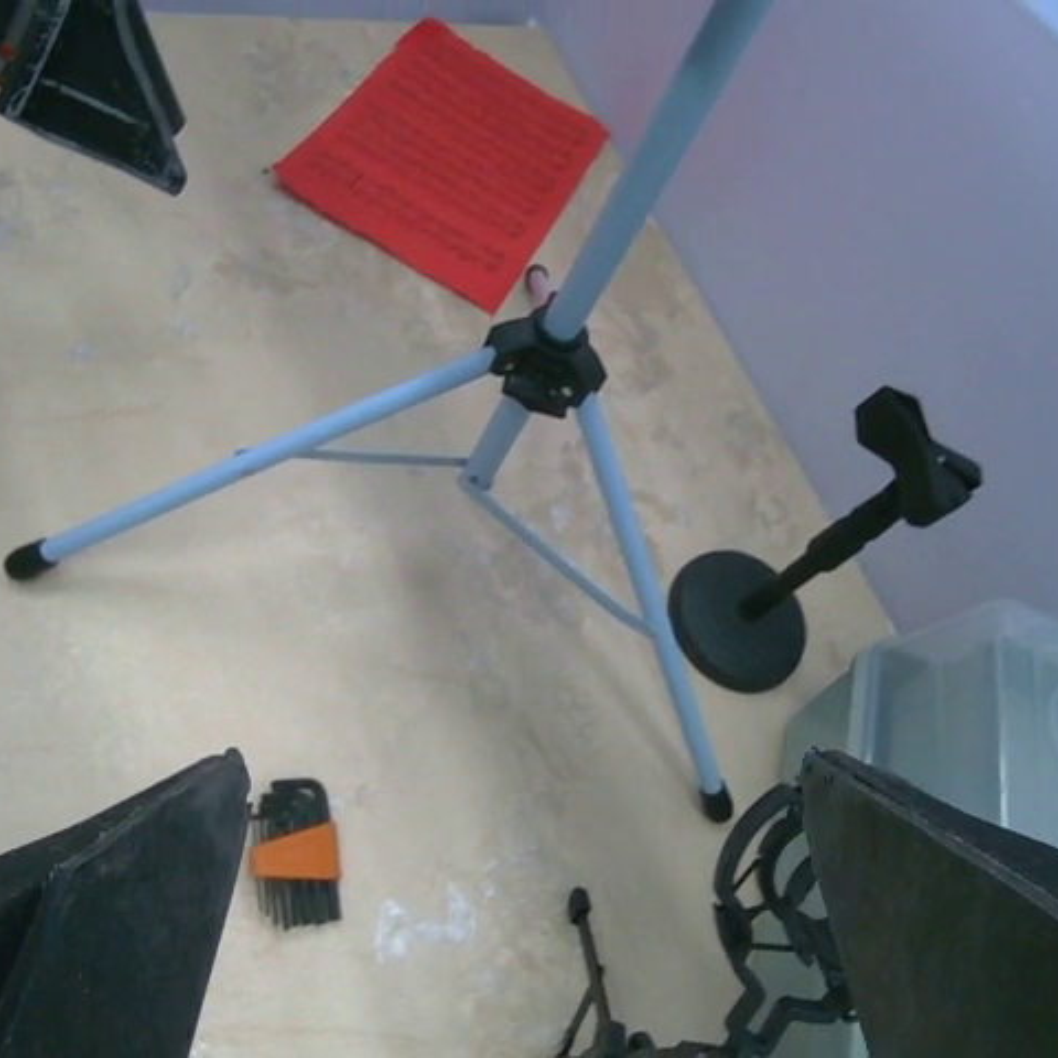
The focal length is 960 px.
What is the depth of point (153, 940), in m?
0.11
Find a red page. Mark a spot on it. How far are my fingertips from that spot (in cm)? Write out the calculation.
Where the fingertips would meet: pixel (524, 777), depth ≈ 14.6 cm
Red page: pixel (441, 166), depth ≈ 82.9 cm
Ahead = object depth − fingertip depth = 82.9 − 14.6 = 68.3 cm
Right of the fingertips ≈ -8.2 cm
Down from the fingertips ≈ -36.1 cm
Total distance = √(ahead² + right² + down²) = √(68.3² + (-8.2)² + (-36.1)²) = 77.7 cm
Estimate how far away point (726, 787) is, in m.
0.62
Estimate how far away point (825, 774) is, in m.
0.13
